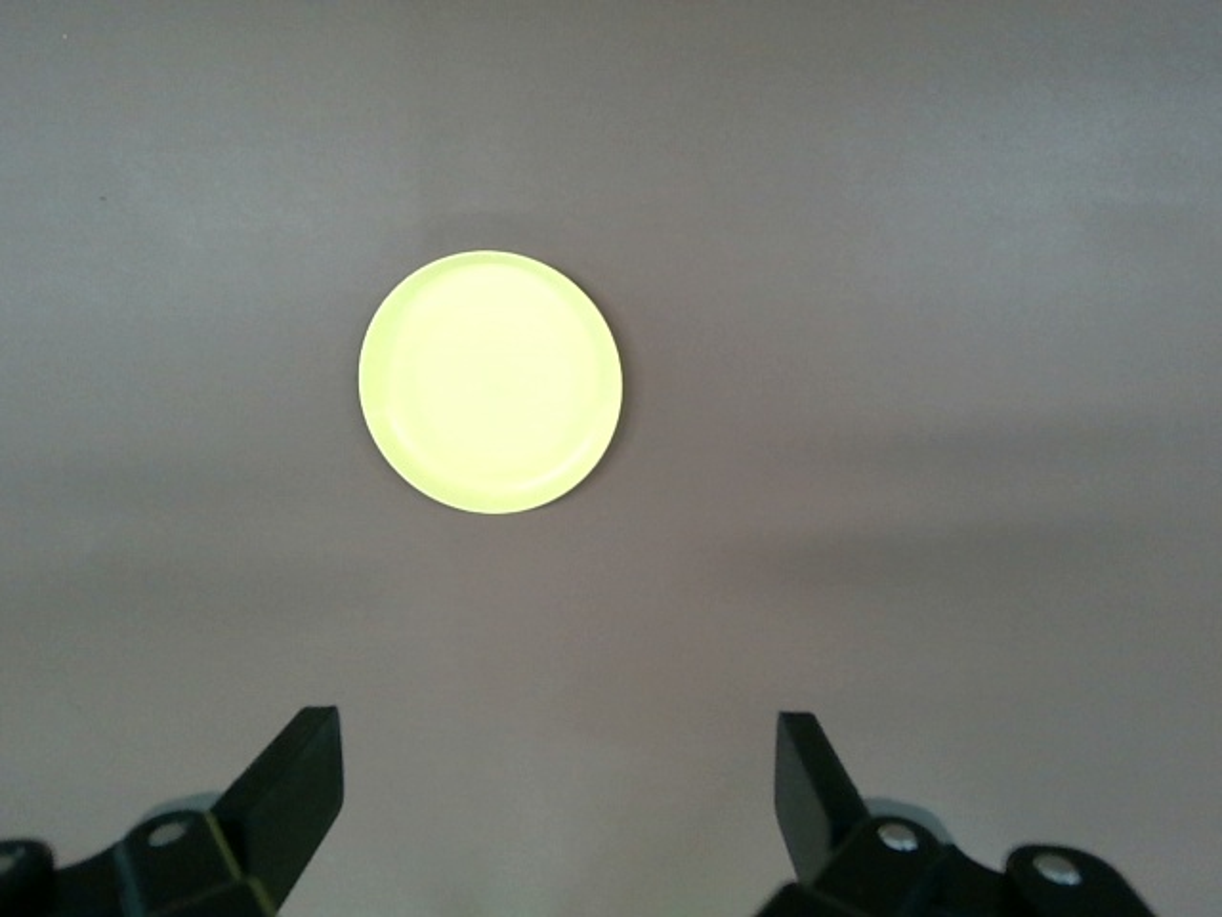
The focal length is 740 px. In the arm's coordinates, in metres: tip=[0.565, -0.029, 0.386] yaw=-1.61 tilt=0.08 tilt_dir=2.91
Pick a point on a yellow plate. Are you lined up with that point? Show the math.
Yellow plate: at (489, 358)
Where the gripper would land: (603, 445)
Error right in the picture ≈ -0.079 m
Error up in the picture ≈ 0.062 m
Picture right, in the arm's axes = (cos(yaw), sin(yaw)) = (cos(-1.61), sin(-1.61)) = (-0.039, -0.999)
Picture up, in the arm's axes = (-sin(yaw), cos(yaw)) = (0.999, -0.039)
Move = error right × picture right + error up × picture up = -0.079 × (-0.039, -0.999) + 0.062 × (0.999, -0.039) = (0.065, 0.077) m
Goal = tip + move = (0.565, -0.029) + (0.065, 0.077) = (0.630, 0.048) m
Distance to move = √(0.065² + 0.077²) = 0.101 m
Lined up (within 0.02 m)? 0.101 ≥ 0.02, so no
